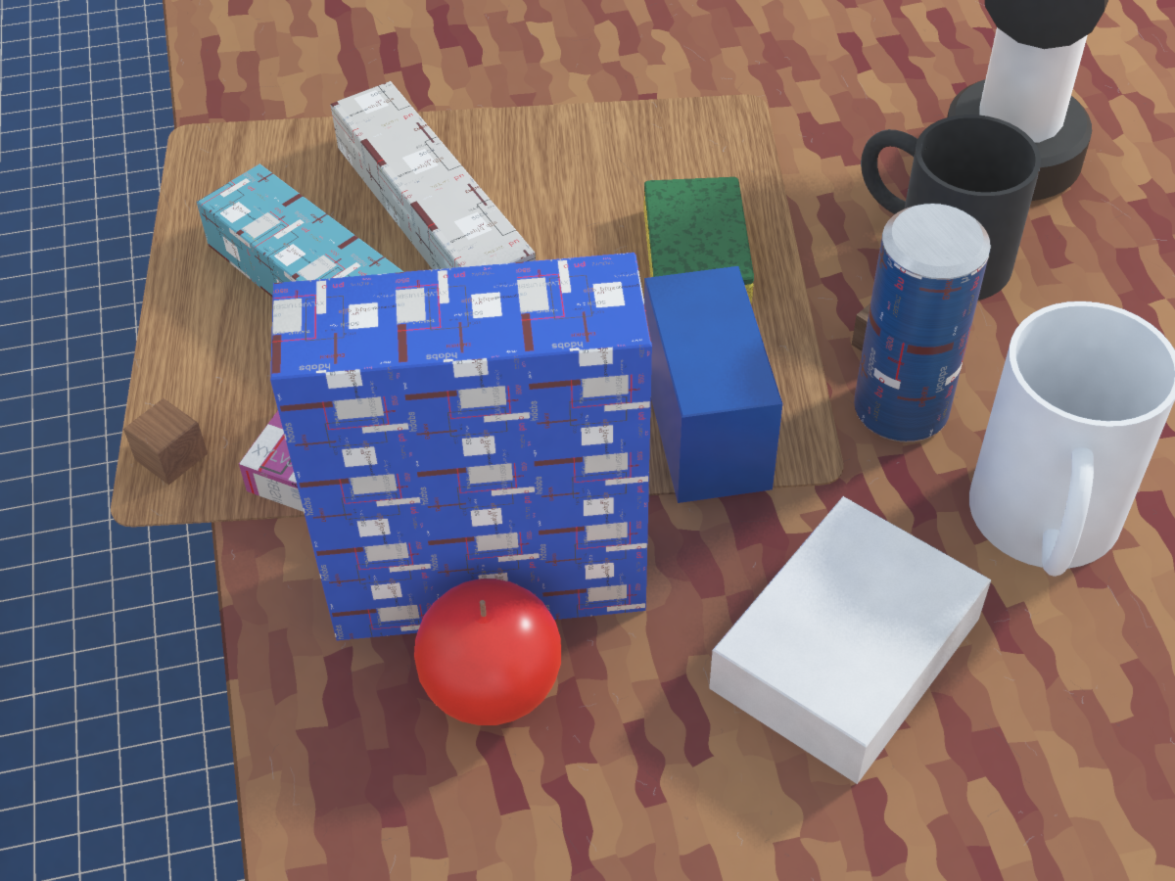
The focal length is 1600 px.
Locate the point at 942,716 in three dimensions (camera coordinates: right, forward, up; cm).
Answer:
(17.1, 77.3, -13.3)

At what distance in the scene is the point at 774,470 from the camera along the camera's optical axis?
0.846m

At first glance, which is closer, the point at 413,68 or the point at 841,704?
the point at 841,704

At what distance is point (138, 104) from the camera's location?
2.325 m

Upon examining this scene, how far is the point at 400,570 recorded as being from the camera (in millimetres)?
764

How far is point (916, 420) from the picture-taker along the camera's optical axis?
2.828ft

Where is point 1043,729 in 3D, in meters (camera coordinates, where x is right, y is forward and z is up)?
(0.219, 0.767, -0.139)

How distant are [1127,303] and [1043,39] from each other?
16.3 centimetres

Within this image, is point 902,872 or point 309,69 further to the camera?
point 309,69

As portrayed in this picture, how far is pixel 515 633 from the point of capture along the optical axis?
735mm

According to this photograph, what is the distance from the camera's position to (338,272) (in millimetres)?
917

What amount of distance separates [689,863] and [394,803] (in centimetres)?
14.0

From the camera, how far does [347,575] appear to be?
76.2 centimetres

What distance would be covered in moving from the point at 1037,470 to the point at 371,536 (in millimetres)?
322

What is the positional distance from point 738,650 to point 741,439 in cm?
12.0

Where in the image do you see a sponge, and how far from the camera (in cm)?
(696, 227), 95.4 cm

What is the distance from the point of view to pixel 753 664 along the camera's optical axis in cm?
75.0

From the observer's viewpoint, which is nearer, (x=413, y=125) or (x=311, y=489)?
(x=311, y=489)
